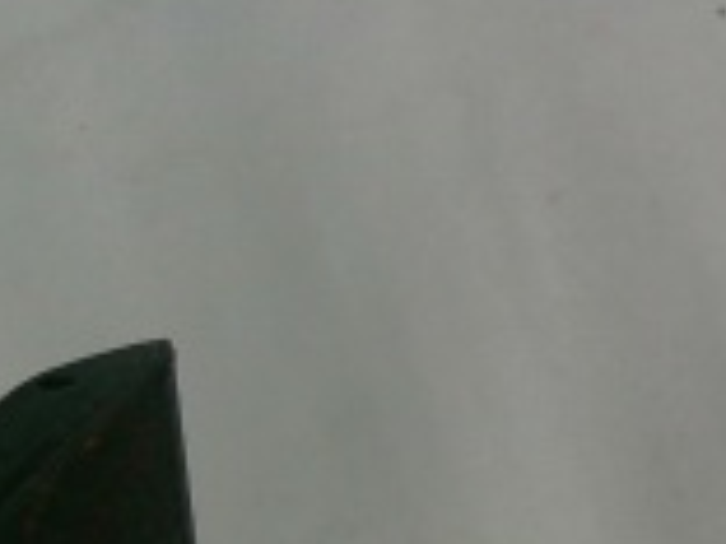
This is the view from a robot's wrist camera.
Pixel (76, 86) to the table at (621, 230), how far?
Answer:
0.120 m.
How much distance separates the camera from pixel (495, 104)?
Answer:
0.210 m.
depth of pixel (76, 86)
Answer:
0.233 m.
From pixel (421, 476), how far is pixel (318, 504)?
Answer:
0.023 m.
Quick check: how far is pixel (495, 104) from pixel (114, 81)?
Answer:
0.082 m.
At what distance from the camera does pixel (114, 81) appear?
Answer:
0.231 m.
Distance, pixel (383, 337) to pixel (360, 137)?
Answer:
0.042 m.
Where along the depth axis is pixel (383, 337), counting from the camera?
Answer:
0.215 m.
